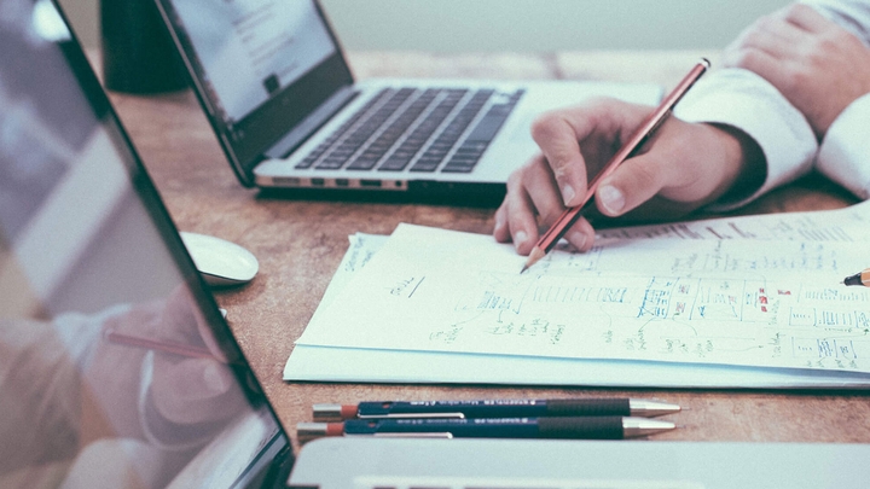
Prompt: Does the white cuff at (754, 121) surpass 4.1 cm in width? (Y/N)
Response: Y

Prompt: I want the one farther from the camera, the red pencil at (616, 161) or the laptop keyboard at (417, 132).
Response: Looks like the laptop keyboard.

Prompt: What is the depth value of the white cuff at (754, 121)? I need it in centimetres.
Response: The depth is 68.6 cm.

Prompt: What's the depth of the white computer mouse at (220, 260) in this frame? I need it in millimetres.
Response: Maybe 617 mm.

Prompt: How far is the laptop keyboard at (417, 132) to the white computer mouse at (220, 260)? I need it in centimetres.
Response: It comes to 20.7 cm.

